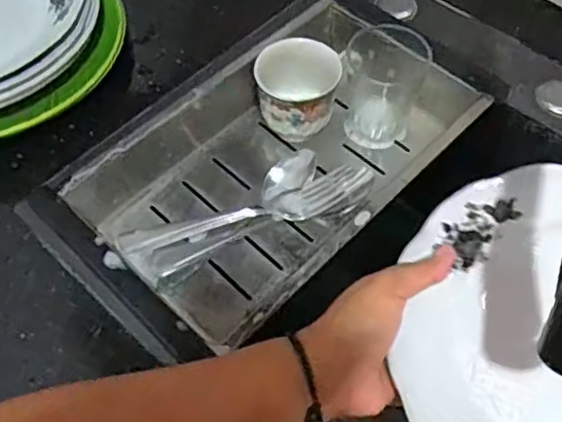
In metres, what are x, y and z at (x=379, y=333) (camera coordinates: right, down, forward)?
(0.059, 0.072, 0.388)

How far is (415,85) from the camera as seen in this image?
57.5cm

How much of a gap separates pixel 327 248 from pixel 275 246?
6.6 centimetres

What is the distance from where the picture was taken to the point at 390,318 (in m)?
0.389

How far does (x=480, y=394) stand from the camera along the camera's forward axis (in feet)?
1.330

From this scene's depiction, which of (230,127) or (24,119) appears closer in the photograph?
(24,119)

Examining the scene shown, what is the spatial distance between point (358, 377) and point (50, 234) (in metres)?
0.259

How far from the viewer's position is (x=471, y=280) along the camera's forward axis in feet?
1.403

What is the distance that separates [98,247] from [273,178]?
0.524ft

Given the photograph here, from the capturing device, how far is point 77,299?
18.42 inches

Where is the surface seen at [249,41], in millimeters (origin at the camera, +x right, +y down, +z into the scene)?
(-30, -162, 601)

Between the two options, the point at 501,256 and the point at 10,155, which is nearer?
the point at 501,256

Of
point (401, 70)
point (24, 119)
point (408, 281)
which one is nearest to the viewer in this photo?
point (408, 281)

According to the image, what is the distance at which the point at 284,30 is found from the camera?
0.612 m

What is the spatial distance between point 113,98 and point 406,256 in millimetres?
304

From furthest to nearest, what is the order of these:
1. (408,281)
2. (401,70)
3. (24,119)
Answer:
(401,70)
(24,119)
(408,281)

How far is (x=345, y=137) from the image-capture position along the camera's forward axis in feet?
1.948

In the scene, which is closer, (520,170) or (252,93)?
(520,170)

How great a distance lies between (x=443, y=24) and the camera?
1.986 feet

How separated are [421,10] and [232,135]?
0.733 ft

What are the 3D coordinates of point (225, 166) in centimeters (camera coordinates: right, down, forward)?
(-4.9, -4.0, 56.5)

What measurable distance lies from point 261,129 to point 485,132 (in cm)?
23.5

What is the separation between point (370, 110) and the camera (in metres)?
0.557
